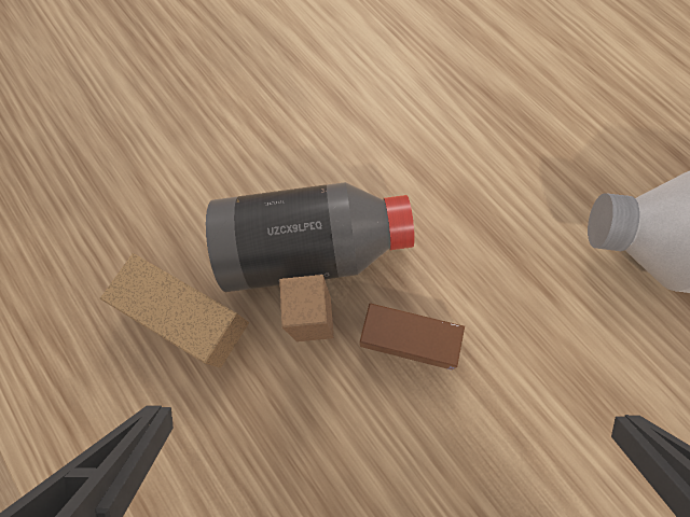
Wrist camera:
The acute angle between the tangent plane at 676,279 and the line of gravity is 1°.
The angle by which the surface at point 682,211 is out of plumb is 55°.
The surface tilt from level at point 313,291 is 0°.
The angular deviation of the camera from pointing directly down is 18°.
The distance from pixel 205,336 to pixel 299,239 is 7 cm.
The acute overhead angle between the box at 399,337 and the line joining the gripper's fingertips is 13°.
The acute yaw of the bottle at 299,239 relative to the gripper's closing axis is 8°.
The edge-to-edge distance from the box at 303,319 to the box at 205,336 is 3 cm.
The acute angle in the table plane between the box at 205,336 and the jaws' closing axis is 29°.
